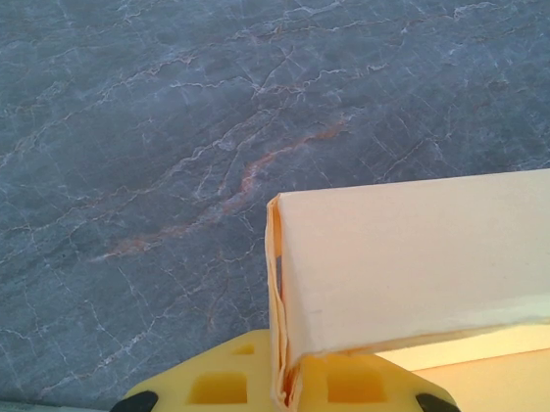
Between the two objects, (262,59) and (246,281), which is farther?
(262,59)

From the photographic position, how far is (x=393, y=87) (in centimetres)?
26.8

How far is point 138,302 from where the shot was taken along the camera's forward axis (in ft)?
0.678

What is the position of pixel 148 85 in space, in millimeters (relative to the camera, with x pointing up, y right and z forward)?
(79, -83, 253)

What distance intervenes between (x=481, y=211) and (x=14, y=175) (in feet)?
0.801

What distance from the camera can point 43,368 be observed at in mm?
192

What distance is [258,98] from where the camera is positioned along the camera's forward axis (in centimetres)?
25.6

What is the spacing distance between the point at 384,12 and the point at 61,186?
25.8 centimetres

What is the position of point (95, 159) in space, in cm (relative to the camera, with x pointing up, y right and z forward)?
(2.8, -10.8, 23.2)

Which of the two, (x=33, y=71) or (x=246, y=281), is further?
(x=33, y=71)

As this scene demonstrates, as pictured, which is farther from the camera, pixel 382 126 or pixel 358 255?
pixel 382 126

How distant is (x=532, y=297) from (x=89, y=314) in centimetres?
20.2

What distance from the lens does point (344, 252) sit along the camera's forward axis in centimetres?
7.1

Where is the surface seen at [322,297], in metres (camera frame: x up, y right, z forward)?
(-0.015, 0.008, 0.064)

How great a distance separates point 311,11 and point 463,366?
0.254m

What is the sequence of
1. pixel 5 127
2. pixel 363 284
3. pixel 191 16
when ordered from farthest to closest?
pixel 191 16 > pixel 5 127 > pixel 363 284

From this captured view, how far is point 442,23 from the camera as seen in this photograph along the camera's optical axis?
29.3cm

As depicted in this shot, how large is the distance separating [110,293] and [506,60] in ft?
1.037

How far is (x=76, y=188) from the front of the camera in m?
0.225

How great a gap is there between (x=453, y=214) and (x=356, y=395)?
0.131 ft

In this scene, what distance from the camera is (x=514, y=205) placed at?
3.09 inches

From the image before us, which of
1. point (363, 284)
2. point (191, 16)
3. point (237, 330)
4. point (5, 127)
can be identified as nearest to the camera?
point (363, 284)

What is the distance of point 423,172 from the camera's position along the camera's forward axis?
0.813 ft
